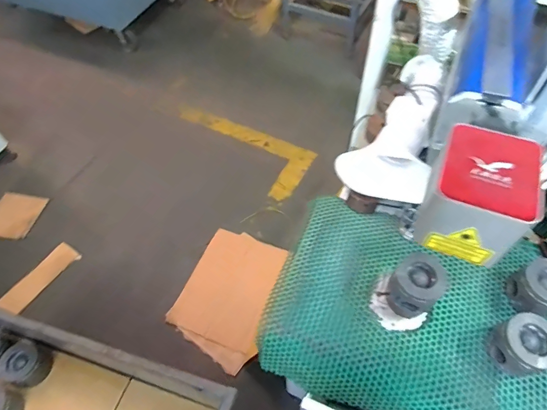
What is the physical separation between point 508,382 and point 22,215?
2031 millimetres

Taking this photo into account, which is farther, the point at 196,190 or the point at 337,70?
the point at 337,70

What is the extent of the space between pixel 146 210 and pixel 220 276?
0.692m

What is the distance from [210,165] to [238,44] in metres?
0.922

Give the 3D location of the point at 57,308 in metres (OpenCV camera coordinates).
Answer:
(-0.943, 0.451, 1.664)

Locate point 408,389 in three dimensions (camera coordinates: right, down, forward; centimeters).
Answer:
(23.7, 32.4, 65.2)

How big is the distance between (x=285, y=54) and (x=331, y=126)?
1.866 ft

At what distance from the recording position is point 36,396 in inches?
37.43

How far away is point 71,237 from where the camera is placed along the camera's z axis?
1.887 m

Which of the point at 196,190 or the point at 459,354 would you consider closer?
the point at 459,354

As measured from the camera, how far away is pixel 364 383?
0.671 m

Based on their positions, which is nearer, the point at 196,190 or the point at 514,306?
the point at 514,306

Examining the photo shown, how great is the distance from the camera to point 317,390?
2.318 ft

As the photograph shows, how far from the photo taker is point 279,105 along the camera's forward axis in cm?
262.5

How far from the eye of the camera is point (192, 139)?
218.2 cm

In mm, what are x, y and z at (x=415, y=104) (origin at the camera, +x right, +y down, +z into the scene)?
(262, -185, 685)

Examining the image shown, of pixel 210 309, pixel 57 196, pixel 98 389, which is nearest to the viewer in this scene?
pixel 98 389

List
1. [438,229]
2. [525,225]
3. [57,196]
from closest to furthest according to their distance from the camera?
[525,225], [438,229], [57,196]

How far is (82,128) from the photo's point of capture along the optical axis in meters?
2.143

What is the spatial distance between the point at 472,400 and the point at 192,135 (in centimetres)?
190.3

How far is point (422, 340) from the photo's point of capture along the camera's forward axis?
688 mm

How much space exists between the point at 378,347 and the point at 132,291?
1.404 metres

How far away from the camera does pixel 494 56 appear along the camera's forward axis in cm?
53.1
